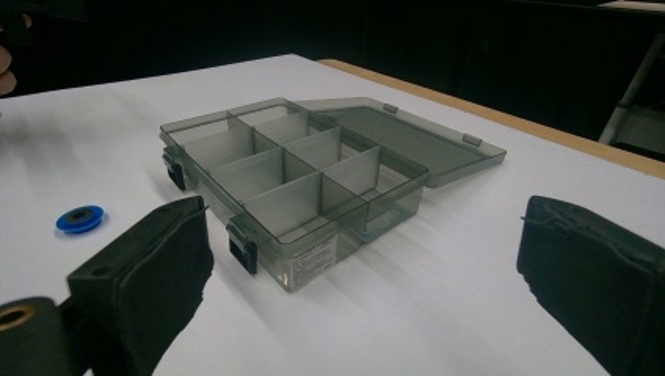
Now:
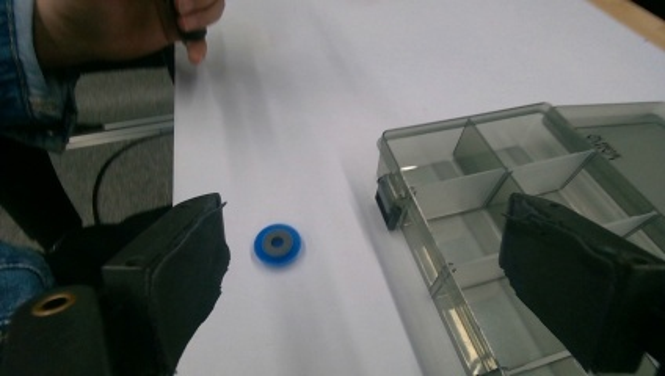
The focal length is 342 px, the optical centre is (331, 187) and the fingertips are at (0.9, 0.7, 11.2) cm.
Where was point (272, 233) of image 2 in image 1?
[74, 212]
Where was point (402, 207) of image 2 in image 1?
[179, 163]
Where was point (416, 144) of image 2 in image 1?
[194, 134]
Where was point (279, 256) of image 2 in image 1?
[81, 223]
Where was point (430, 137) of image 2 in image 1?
[204, 128]
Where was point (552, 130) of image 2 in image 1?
[298, 116]
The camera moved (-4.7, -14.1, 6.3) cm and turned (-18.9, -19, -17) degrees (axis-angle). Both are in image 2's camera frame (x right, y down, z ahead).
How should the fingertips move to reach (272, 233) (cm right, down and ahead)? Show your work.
Match in image 1: (74, 212)
Lens distortion: small
With the camera's turn undone = (74, 212) rotated by (18.9, 19, 17) degrees = (229, 49)
Parallax in y = 49 - 233 = -184 px
Pixels from centre = 49 - 187 = -138 px
Depth = (focal length * move down - pixels from centre * move ahead) / parallax = (342 * (-14.1) - (-138) * 6.3) / (-184) = (-4822.2 - (-869.4)) / (-184) = -3952.8 / (-184) = 21.5 cm
Right of the camera = (x - centre x) * depth / focal length = (272 - 331) * 21.5 / 342 = -3.7 cm
Down from the camera = (y - centre y) * depth / focal length = (233 - 187) * 21.5 / 342 = 2.9 cm
From the fingertips = (right, down, depth) - fingertips = (-3.7, 2.9, 21.5) - (0.9, 0.7, 11.2) = (-4.6, 2.2, 10.3) cm
Would the fingertips close on that exact spot? no
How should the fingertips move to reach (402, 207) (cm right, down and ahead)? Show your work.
Match in image 1: (179, 163)
Lens distortion: small
With the camera's turn undone = (179, 163) rotated by (18.9, 19, 17) degrees = (323, 21)
Parallax in y = 21 - 207 = -186 px
Pixels from centre = 21 - 187 = -166 px
Depth = (focal length * move down - pixels from centre * move ahead) / parallax = (342 * (-14.1) - (-166) * 6.3) / (-186) = (-4822.2 - (-1045.8)) / (-186) = -3776.4 / (-186) = 20.3 cm
Right of the camera = (x - centre x) * depth / focal length = (402 - 331) * 20.3 / 342 = 4.2 cm
Down from the camera = (y - centre y) * depth / focal length = (207 - 187) * 20.3 / 342 = 1.2 cm
From the fingertips = (right, down, depth) - fingertips = (4.2, 1.2, 20.3) - (0.9, 0.7, 11.2) = (3.3, 0.5, 9.1) cm
Would the fingertips close on that exact spot? no
